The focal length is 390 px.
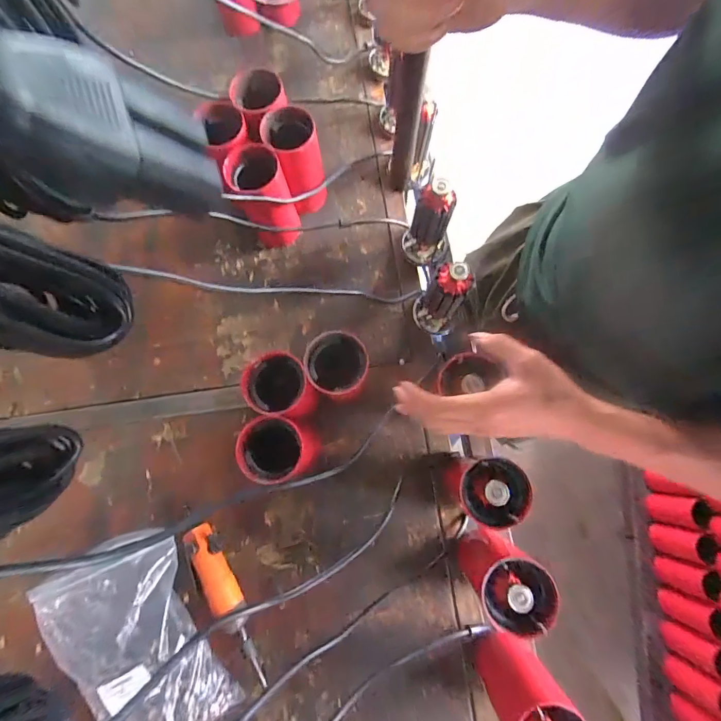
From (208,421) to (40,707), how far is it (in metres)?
0.41

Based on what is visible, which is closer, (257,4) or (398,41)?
(398,41)

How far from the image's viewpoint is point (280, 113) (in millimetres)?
565

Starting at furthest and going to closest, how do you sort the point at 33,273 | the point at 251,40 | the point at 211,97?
the point at 251,40 > the point at 211,97 > the point at 33,273

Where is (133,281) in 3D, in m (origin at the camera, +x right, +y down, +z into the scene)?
(-0.372, -0.129, 0.635)

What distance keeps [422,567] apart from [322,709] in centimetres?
23.1

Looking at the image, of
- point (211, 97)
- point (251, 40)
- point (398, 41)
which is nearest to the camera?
point (398, 41)

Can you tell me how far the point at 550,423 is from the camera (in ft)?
1.10

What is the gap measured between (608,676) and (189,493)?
1399mm

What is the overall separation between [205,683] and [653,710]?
120.2 centimetres

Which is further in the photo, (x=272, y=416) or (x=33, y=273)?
(x=272, y=416)

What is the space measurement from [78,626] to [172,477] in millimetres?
195

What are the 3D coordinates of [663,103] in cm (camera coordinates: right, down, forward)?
(24.3, -20.6, 31.1)

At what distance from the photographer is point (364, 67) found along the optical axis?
2.477 ft

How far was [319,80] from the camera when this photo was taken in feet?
2.49

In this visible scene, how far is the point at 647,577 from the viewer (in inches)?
38.88

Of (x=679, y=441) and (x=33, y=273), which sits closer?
(x=33, y=273)

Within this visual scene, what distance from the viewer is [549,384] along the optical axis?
0.34 meters

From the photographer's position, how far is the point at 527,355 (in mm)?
347

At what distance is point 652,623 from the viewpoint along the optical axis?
1.05 meters

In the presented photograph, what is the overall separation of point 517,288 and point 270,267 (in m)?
0.40

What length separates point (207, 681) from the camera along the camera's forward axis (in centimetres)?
49.4

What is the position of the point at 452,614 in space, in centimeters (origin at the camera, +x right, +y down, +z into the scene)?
(13.0, 35.8, 54.8)
